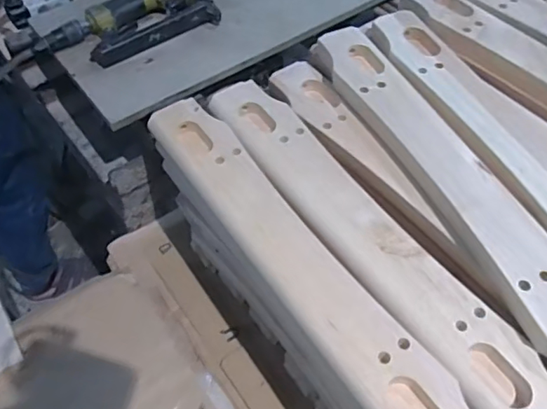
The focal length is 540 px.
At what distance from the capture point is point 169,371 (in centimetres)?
59.9

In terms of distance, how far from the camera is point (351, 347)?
0.47 m

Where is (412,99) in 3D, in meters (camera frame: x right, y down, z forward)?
(0.154, -0.118, 0.610)

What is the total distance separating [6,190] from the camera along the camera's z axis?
1.20 meters

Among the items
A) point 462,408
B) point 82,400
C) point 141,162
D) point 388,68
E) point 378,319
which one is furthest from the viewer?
point 141,162

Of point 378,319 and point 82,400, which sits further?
point 82,400

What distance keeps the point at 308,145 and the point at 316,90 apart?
100 millimetres

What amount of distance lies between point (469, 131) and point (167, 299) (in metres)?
0.46

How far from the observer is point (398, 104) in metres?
0.61

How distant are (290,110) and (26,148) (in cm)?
75.9

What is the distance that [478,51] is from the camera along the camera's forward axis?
0.67 m

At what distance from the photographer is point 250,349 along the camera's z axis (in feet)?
2.36

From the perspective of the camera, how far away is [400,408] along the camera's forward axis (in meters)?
0.45

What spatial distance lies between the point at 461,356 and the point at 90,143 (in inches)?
24.21

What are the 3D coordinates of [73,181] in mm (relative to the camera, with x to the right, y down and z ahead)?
(-514, -61, 1372)

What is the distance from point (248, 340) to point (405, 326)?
293mm

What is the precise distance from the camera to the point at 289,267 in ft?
1.71

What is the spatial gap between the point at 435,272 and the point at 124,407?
35.3cm

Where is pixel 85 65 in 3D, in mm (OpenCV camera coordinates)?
(-253, -187, 716)

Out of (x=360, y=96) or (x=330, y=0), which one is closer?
(x=360, y=96)

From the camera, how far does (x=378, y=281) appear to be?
19.98 inches

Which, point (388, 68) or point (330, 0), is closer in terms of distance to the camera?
point (388, 68)

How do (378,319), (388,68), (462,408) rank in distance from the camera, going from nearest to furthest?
(462,408), (378,319), (388,68)
